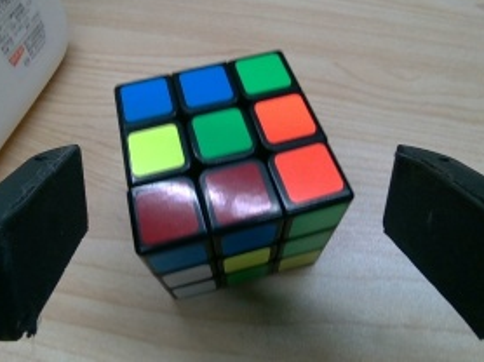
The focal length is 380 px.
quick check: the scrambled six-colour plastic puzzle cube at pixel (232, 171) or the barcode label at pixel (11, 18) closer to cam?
The scrambled six-colour plastic puzzle cube.
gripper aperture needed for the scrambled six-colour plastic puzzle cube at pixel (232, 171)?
5.4cm.
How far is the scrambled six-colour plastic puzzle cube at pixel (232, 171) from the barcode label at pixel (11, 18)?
11.5cm.
